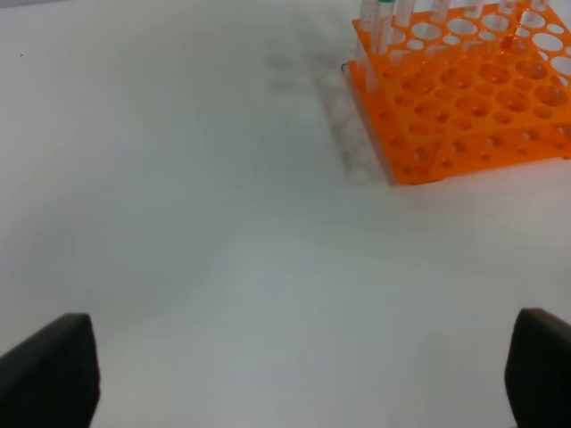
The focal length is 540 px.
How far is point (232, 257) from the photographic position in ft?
1.32

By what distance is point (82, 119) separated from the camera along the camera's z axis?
0.48m

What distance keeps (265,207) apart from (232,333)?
111mm

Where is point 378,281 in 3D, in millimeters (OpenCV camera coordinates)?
(64, 47, 395)

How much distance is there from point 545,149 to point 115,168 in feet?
1.19

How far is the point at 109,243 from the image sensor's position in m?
0.41

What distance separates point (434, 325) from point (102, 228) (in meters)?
0.26

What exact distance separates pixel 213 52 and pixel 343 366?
1.142 feet

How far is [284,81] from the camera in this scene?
527 millimetres

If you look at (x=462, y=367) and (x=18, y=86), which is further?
(x=18, y=86)

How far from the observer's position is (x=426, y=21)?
1.558 feet

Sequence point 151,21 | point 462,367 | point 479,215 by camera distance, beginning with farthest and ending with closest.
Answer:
point 151,21 > point 479,215 > point 462,367

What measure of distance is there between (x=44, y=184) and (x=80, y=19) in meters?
0.23

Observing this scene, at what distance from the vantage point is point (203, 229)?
16.43 inches

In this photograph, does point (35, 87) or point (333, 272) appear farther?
point (35, 87)

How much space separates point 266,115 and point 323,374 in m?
0.25

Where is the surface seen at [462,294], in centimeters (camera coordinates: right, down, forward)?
(12.3, 5.6, 39.1)

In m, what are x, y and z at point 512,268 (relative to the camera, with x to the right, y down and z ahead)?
(0.165, 0.038, 0.405)

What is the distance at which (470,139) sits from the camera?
1.461 ft

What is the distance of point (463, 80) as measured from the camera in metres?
0.46

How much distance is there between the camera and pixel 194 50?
1.806ft

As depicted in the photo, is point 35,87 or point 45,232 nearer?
point 45,232

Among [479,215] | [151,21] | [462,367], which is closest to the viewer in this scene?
[462,367]
